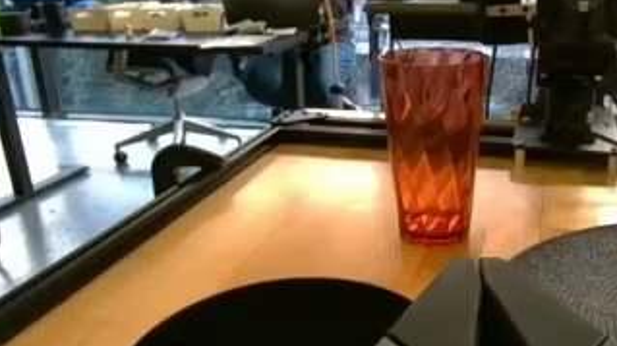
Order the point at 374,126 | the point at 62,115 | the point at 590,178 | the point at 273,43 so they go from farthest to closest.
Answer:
the point at 62,115, the point at 273,43, the point at 374,126, the point at 590,178

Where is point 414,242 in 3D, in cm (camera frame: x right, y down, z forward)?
(9.4, 6.0, 53.7)

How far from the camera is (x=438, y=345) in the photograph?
70 millimetres

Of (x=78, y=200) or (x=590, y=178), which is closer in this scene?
(x=590, y=178)

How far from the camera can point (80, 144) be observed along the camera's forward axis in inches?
135.74

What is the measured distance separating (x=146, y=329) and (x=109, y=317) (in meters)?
0.034

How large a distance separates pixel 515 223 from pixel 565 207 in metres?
0.068

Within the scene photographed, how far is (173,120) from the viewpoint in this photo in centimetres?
322.8

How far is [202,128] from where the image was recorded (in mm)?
3229

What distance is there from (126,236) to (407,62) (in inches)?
10.94

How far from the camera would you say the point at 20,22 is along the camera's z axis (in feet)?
7.761

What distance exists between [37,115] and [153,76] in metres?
1.260

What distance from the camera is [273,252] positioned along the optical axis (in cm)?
53.4

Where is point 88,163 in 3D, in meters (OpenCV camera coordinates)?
(-1.020, -0.045, 3.151)

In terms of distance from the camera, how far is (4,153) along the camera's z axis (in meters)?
2.872

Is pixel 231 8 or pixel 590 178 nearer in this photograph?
pixel 590 178

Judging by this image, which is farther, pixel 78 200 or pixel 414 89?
pixel 78 200

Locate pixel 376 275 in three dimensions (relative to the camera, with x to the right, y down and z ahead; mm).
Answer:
(54, 79, 483)

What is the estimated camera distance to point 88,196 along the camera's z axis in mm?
2764

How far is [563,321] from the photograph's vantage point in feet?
0.242

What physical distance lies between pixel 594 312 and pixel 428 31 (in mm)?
730

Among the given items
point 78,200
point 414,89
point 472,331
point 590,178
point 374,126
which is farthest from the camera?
point 78,200

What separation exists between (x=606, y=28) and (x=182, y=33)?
1.804 m
